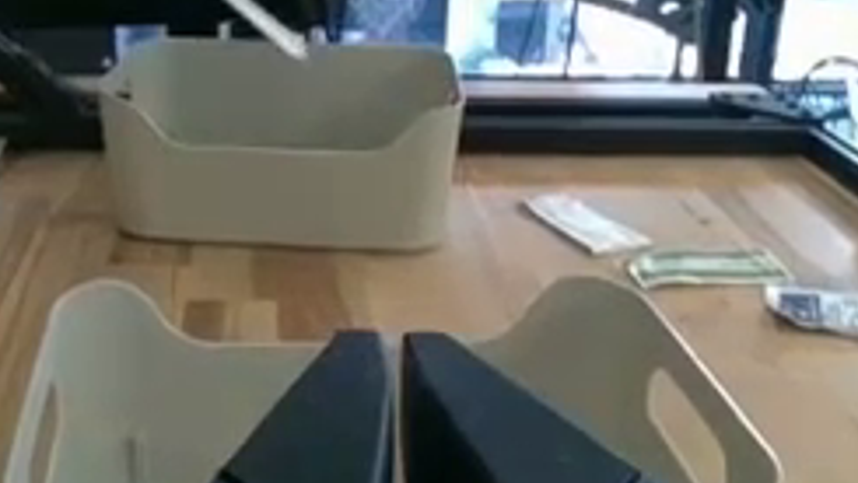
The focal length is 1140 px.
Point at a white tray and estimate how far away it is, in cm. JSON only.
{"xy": [201, 96], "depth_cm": 71.0}
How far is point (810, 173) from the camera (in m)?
0.74
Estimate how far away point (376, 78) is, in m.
0.69
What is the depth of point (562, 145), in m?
0.78
